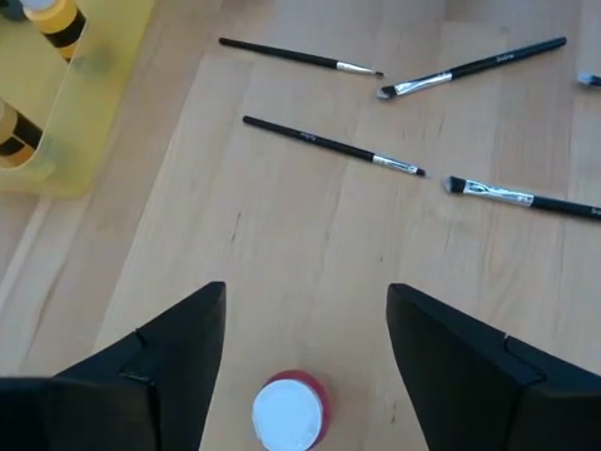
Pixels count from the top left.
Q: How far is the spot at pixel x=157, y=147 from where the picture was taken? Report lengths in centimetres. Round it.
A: The depth at the spot at pixel x=157, y=147 is 32 cm.
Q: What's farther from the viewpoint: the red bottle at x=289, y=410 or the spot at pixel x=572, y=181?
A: Of the two, the red bottle at x=289, y=410 and the spot at pixel x=572, y=181, the farther is the spot at pixel x=572, y=181.
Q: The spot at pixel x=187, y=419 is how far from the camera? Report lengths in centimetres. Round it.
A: Relative to the camera, the spot at pixel x=187, y=419 sits at a depth of 7 cm.
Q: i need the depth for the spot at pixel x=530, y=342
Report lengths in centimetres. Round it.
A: The spot at pixel x=530, y=342 appears at a camera distance of 25 cm.
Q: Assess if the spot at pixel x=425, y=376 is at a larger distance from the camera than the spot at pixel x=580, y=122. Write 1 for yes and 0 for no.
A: 0
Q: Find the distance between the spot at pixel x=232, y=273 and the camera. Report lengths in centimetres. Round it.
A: The spot at pixel x=232, y=273 is at a depth of 28 cm.
